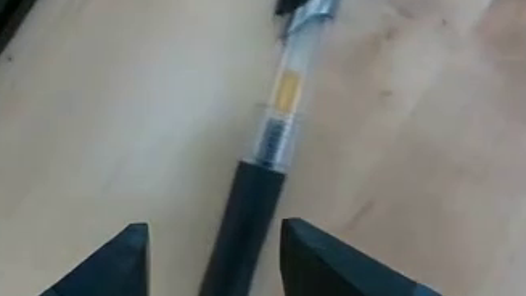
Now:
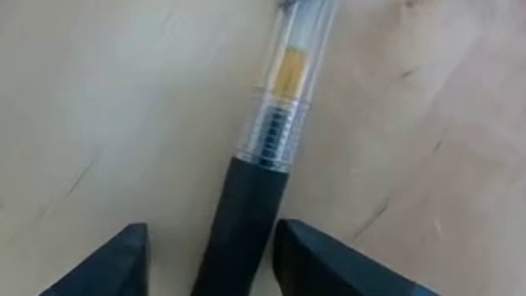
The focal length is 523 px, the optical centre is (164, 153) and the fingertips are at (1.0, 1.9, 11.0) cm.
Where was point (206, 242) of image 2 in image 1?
[217, 232]
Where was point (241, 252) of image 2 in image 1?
[245, 240]
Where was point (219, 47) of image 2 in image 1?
[229, 71]
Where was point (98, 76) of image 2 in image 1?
[128, 97]
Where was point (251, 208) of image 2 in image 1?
[255, 202]
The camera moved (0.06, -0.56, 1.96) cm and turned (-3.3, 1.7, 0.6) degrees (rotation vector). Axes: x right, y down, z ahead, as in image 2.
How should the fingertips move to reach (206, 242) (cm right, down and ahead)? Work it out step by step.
Same point in image 1: (217, 232)
Lens distortion: small
Without the rotation = (217, 232) rotated by (3.3, -1.7, -0.6) degrees = (202, 201)
Parallax in y = 201 - 242 = -41 px
Pixels from centre = 201 - 153 = 48 px
Depth = (focal length × move down - pixels from centre × move ahead) / parallax = (523 × (-0.56) - 48 × 1.96) / (-41) = (-292.88 - 94.08) / (-41) = -386.96 / (-41) = 9.4 cm
Right of the camera = (x - centre x) × depth / focal length = (206 - 164) × 9.4 / 523 = 0.8 cm
Down from the camera = (y - centre y) × depth / focal length = (242 - 153) × 9.4 / 523 = 1.6 cm
From the fingertips = (right, down, depth) - fingertips = (0.8, 1.6, 9.4) - (1.0, 1.9, 11.0) = (-0.2, -0.3, -1.6) cm
Is that point where the fingertips would close? yes
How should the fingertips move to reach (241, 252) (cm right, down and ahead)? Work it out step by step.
Same point in image 1: (245, 240)
Lens distortion: small
Without the rotation = (245, 240) rotated by (3.3, -1.7, -0.6) degrees = (229, 208)
Parallax in y = 208 - 252 = -44 px
Pixels from centre = 208 - 153 = 55 px
Depth = (focal length × move down - pixels from centre × move ahead) / parallax = (523 × (-0.56) - 55 × 1.96) / (-44) = (-292.88 - 107.8) / (-44) = -400.68 / (-44) = 9.1 cm
Right of the camera = (x - centre x) × depth / focal length = (241 - 164) × 9.1 / 523 = 1.3 cm
Down from the camera = (y - centre y) × depth / focal length = (252 - 153) × 9.1 / 523 = 1.7 cm
From the fingertips = (right, down, depth) - fingertips = (1.3, 1.7, 9.1) - (1.0, 1.9, 11.0) = (0.3, -0.2, -1.9) cm
Is that point where the fingertips would close? yes
